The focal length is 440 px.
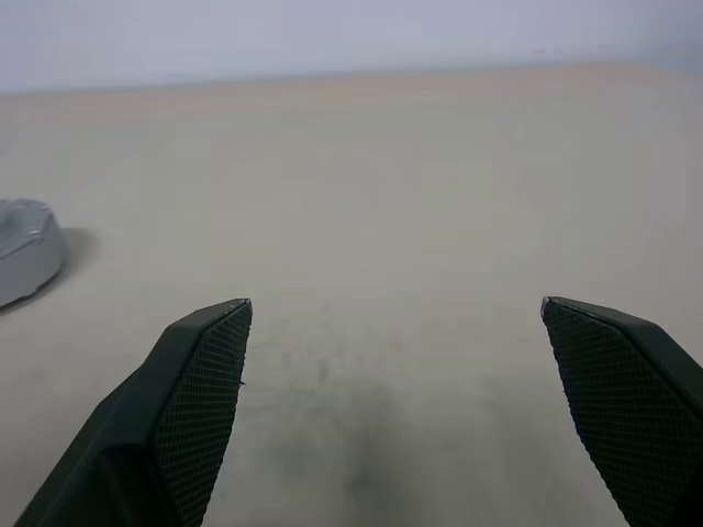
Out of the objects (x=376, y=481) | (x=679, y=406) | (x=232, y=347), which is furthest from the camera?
(x=376, y=481)

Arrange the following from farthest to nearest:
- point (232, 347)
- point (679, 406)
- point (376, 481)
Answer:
1. point (376, 481)
2. point (232, 347)
3. point (679, 406)

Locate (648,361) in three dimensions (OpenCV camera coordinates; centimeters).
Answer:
(4.9, 1.6, 6.9)

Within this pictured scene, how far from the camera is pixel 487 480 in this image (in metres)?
0.118

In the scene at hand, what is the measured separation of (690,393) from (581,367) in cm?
2.5

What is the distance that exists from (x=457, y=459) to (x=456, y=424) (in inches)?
0.49

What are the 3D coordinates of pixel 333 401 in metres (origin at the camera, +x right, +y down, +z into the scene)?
(-0.004, 0.048, 0.151)

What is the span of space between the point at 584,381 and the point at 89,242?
0.853ft

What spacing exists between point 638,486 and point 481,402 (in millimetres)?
72

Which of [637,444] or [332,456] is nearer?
[637,444]

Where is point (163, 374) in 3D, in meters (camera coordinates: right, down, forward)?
(-0.028, 0.017, 0.067)

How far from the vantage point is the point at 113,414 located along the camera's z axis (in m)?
0.060

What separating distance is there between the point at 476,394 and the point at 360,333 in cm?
5.1

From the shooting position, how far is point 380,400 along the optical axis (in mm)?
150

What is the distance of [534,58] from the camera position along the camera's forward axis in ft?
1.783

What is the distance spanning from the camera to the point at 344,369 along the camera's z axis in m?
0.162

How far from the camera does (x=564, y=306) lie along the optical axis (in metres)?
0.094

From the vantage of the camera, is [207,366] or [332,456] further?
[332,456]

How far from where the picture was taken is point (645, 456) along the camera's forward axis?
6.9cm

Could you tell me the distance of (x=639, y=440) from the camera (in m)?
0.070

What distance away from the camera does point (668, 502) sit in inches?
2.52

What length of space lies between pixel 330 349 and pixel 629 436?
112 millimetres

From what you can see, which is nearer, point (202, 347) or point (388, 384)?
point (202, 347)
